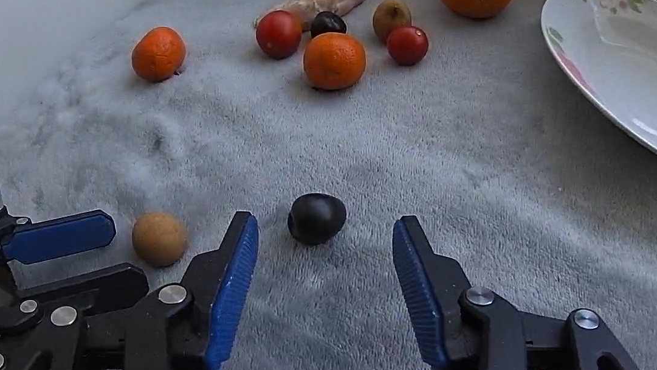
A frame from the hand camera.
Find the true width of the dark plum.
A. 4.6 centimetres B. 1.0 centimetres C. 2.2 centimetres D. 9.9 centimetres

C

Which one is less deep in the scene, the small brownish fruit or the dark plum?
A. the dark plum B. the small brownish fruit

A

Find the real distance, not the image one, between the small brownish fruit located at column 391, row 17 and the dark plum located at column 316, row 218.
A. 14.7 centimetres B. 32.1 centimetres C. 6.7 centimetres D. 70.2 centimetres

A

